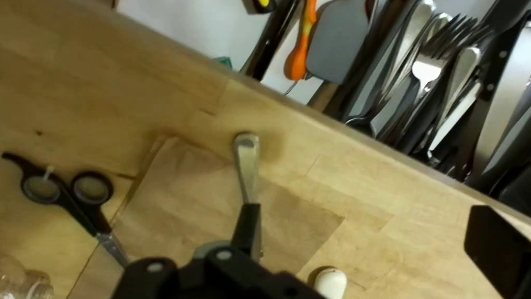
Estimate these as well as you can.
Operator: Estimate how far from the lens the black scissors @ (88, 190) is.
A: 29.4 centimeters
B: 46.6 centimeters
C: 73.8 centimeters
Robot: A
